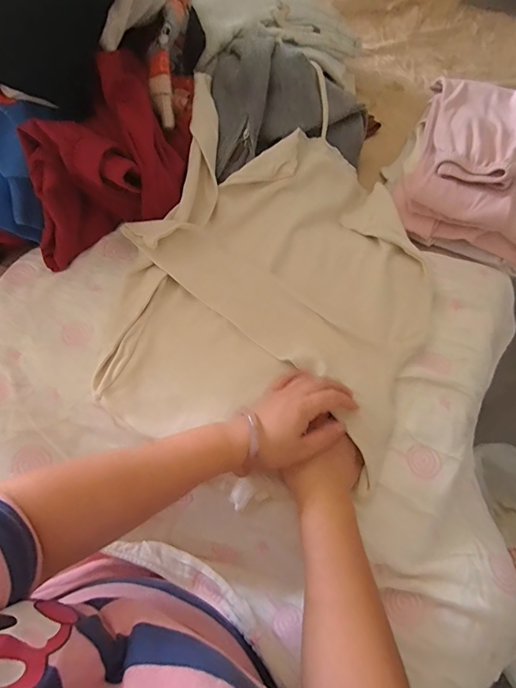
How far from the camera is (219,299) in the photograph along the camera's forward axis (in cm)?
54.9

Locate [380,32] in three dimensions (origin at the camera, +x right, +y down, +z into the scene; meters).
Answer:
(0.286, -0.729, 0.939)

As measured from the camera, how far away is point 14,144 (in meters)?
0.524

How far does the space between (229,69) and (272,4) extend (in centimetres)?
18.3

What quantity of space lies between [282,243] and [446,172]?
0.267m

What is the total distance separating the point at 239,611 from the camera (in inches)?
16.10

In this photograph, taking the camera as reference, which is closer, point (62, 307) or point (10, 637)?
point (10, 637)

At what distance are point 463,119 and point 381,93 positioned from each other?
0.244m

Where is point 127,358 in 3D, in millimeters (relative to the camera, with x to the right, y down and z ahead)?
(-162, 18, 498)

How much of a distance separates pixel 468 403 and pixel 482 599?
20.4cm

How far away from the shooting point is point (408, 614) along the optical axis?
0.385m

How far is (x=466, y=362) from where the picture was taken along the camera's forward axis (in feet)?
1.667

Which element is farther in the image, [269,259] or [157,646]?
[269,259]

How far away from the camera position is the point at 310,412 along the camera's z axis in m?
0.407

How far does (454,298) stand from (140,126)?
478 millimetres

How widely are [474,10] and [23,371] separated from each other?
4.237 feet

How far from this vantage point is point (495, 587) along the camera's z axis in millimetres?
391

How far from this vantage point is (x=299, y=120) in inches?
24.15

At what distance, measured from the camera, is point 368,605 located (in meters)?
0.330

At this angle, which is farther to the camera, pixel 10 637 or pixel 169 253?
pixel 169 253

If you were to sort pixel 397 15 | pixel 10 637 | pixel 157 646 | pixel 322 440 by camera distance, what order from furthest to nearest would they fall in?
pixel 397 15 > pixel 322 440 > pixel 157 646 > pixel 10 637

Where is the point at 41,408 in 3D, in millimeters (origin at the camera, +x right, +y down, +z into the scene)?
(-272, 81, 503)

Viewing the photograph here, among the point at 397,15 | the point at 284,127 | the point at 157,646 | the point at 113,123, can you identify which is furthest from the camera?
the point at 397,15
